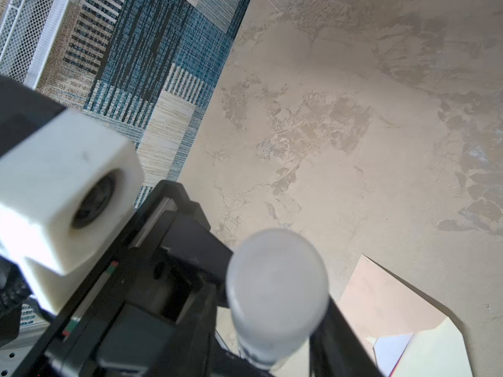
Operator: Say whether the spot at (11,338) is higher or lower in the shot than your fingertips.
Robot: Lower
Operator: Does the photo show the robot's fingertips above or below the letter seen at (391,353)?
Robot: Above
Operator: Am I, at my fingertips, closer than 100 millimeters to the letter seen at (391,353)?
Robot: Nope
